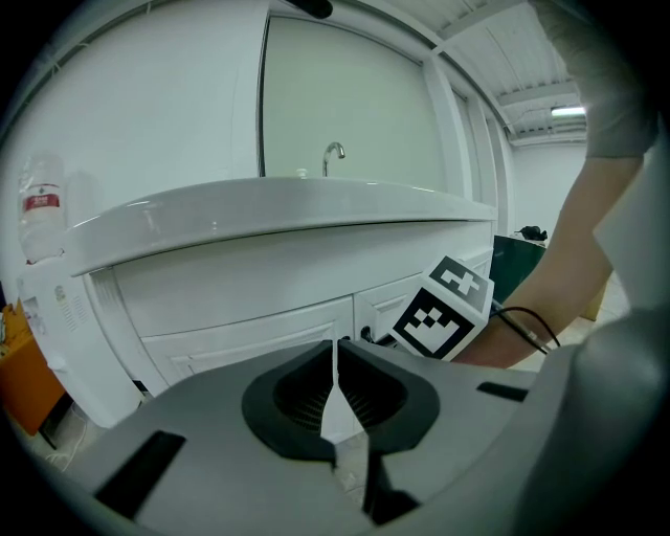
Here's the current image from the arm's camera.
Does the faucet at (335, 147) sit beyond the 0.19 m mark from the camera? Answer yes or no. yes
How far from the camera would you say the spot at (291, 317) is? Its depth is about 0.187 m.
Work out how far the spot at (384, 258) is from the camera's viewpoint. Roughly 0.225 m.
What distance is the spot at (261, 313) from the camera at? 0.170 m or so.
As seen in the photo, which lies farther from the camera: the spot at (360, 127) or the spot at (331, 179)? The spot at (360, 127), by depth.
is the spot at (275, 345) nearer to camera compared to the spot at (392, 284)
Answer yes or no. yes
